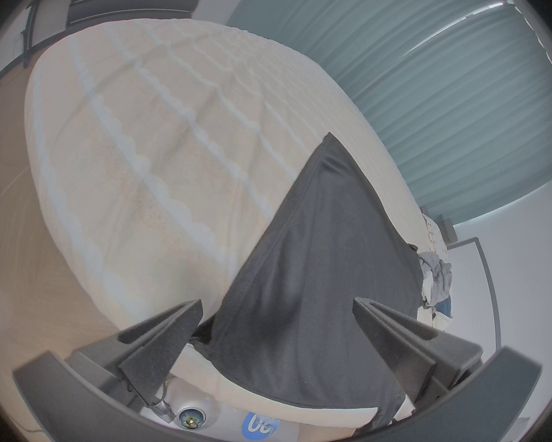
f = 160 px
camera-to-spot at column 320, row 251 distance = 0.198 metres
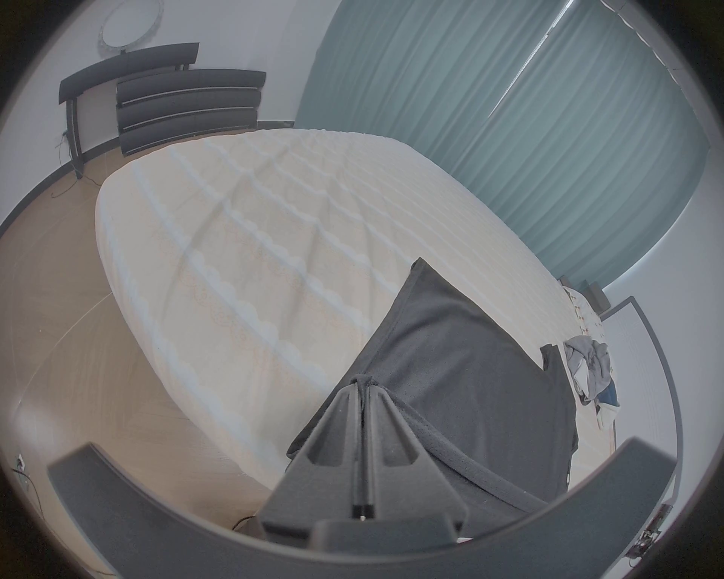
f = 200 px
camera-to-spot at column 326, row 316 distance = 0.201 metres
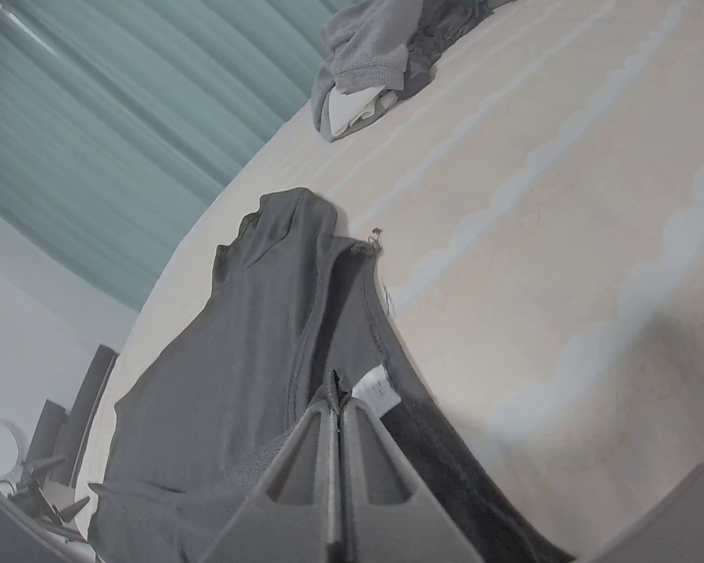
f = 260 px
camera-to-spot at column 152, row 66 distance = 0.951 metres
